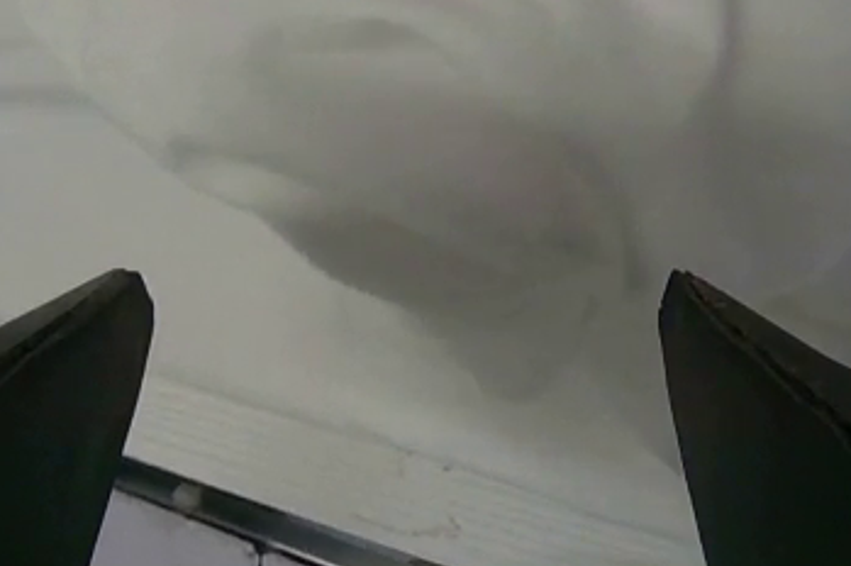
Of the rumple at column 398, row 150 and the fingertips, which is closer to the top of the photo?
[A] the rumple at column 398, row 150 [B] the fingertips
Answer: [A]
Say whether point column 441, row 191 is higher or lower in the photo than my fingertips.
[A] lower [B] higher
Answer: [B]
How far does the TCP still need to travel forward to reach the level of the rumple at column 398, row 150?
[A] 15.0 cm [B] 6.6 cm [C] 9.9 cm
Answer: [B]
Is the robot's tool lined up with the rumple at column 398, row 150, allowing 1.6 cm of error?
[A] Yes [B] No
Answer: [B]
